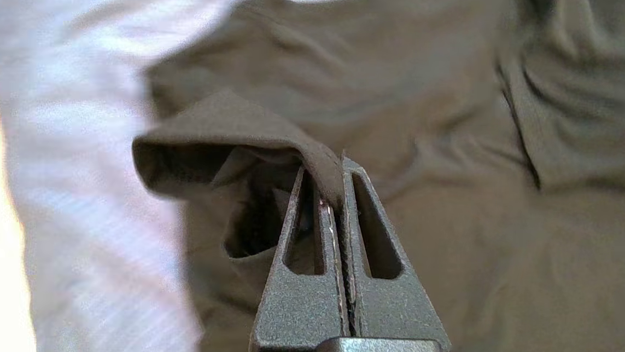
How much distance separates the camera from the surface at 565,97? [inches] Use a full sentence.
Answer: The surface at 565,97 sits 10.9 inches from the camera.
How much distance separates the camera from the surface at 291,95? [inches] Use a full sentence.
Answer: The surface at 291,95 sits 10.1 inches from the camera.
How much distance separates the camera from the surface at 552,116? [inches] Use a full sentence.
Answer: The surface at 552,116 sits 10.5 inches from the camera.
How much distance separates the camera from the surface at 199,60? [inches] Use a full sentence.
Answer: The surface at 199,60 sits 9.9 inches from the camera.
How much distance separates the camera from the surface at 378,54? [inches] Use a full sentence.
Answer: The surface at 378,54 sits 10.6 inches from the camera.
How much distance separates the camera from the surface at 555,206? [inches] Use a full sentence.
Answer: The surface at 555,206 sits 10.5 inches from the camera.
